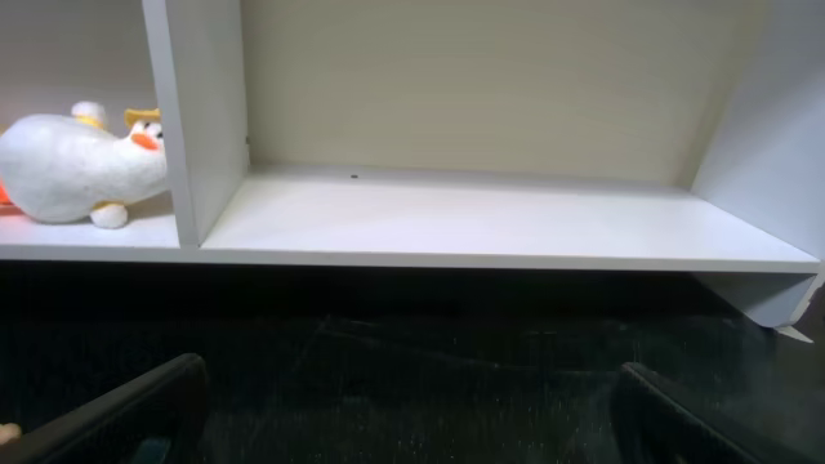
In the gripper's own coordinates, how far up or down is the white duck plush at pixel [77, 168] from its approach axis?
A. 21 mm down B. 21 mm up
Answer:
A. 21 mm down
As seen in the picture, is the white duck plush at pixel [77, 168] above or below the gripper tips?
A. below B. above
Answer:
B. above
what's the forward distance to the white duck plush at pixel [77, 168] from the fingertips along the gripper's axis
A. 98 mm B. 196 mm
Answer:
B. 196 mm
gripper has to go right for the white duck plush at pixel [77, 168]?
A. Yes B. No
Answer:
B. No
